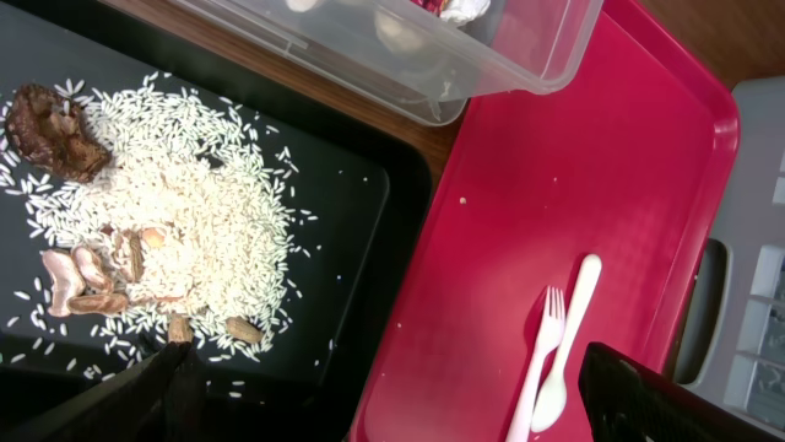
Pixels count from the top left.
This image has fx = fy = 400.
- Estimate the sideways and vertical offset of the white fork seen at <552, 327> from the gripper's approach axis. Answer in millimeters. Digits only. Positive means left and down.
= (-131, 150)
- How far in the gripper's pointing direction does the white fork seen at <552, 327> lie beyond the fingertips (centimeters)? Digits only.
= 18.6
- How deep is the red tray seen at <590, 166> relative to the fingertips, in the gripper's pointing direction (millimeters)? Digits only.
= 250
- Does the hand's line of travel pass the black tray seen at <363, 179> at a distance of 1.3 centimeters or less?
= no
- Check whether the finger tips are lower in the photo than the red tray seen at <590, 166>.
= yes
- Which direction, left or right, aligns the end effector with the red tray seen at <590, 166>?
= right
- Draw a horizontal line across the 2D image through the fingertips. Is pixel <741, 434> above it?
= no
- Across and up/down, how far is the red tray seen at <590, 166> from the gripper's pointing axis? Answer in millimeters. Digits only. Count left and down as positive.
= (-166, 32)
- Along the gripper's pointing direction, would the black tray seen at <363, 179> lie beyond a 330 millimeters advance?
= no
